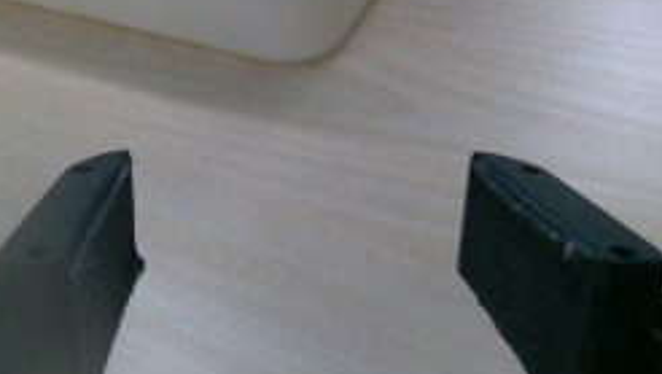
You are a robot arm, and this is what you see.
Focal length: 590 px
What's the distance from my viewpoint to the spot at pixel (596, 25)? In centimetres, please.
The camera is 23.4 centimetres from the spot at pixel (596, 25).
Which is nearer to the camera, would you say: the spot at pixel (582, 356) or the spot at pixel (345, 248)?
The spot at pixel (582, 356) is the nearer one.
What depth does the camera see the spot at pixel (44, 275) at? In centimetres, please.
Around 6.4 centimetres.
What depth would a depth sensor at the camera report for the spot at pixel (445, 17)? In centimetres, please.
24.3 centimetres from the camera.
